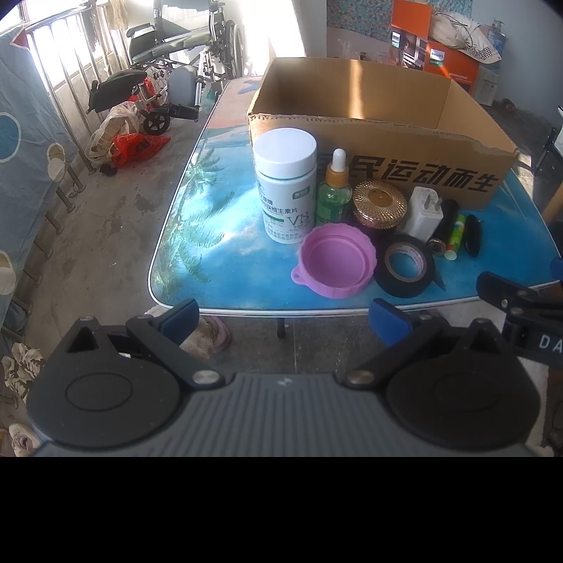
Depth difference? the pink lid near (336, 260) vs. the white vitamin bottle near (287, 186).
5.0cm

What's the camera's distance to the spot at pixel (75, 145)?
105.9cm

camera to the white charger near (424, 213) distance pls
23.8cm

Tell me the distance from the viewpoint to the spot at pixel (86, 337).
7.3cm

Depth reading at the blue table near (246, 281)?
26.0cm

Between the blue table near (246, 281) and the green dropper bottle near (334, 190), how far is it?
12.4cm

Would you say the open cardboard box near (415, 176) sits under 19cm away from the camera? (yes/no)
No

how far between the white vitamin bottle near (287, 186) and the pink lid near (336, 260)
9.6cm

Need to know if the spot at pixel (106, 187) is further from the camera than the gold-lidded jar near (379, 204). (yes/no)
Yes

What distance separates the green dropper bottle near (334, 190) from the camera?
24.0cm

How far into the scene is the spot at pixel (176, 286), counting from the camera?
26.0cm

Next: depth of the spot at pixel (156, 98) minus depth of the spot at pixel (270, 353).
66.5cm

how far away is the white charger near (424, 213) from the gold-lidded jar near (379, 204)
4.9cm

